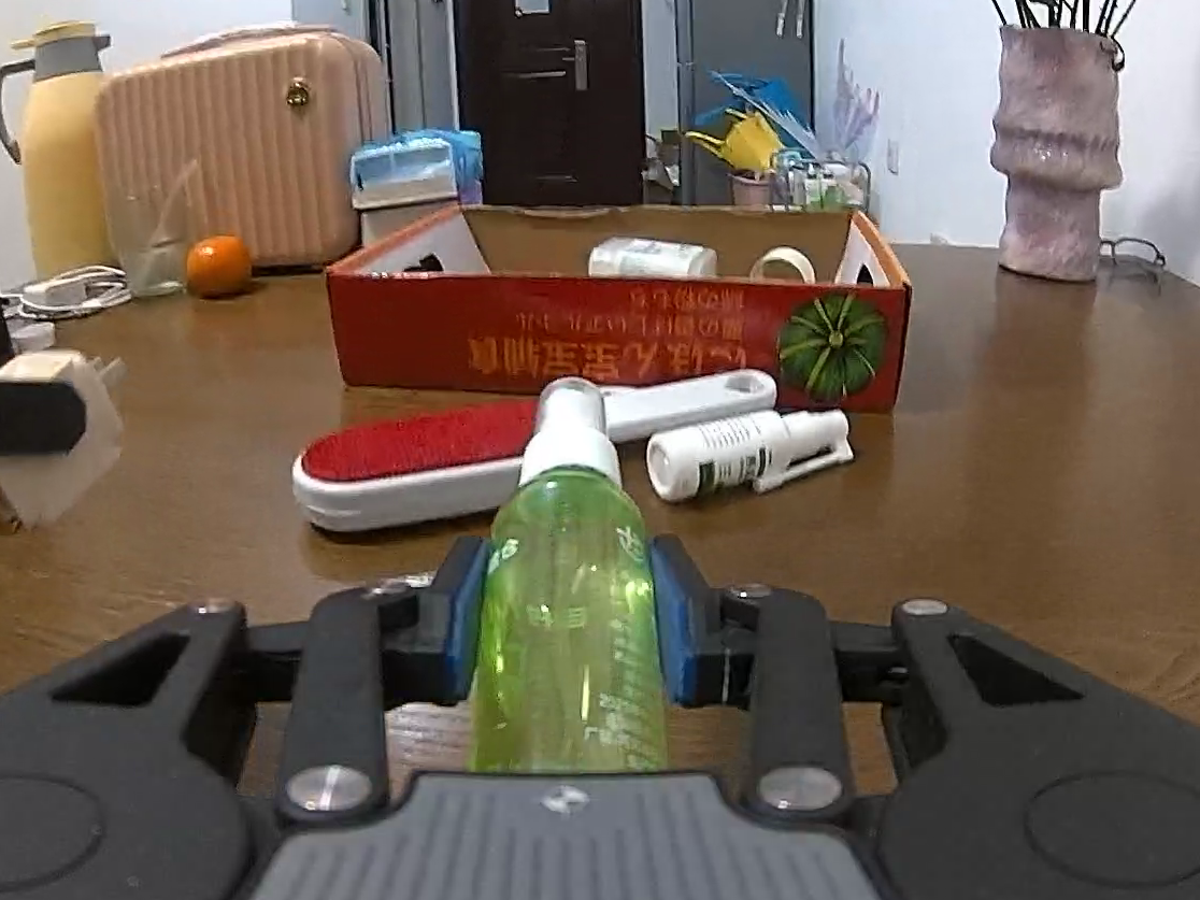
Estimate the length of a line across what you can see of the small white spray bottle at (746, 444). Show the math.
Real span ≈ 3.4 cm
Edges: (741, 417), (757, 493)
Span in the image = √((757 − 741)² + (493 − 417)²) = 78 px
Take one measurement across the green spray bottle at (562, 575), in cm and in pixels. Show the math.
Real span ≈ 2.6 cm
Edges: (486, 575), (652, 575)
Span in the image = 652 − 486 = 166 px
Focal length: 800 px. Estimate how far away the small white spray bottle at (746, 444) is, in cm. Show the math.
Depth = focal length × real span ÷ span in the image = 800 × 3.4 ÷ 78 = 34.9 cm
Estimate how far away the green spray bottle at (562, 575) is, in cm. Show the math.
Depth = focal length × real span ÷ span in the image = 800 × 2.6 ÷ 166 = 12.5 cm
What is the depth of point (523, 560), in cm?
12.4
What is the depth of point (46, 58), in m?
0.73
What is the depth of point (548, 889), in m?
0.05
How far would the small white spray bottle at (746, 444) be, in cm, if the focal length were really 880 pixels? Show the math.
Depth = focal length × real span ÷ span in the image = 880 × 3.4 ÷ 78 = 38.4 cm
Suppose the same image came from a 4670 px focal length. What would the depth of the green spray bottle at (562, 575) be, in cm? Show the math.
Depth = focal length × real span ÷ span in the image = 4670 × 2.6 ÷ 166 = 73.1 cm
